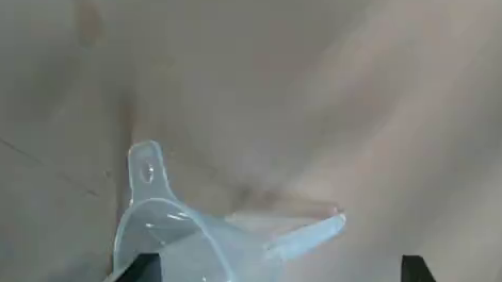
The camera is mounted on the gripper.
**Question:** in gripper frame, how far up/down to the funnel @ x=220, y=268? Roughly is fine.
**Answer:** Move 4 cm down.

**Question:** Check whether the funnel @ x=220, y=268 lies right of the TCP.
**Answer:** Nope.

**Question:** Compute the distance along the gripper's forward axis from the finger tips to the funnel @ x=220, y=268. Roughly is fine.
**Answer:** Something like 7 cm.

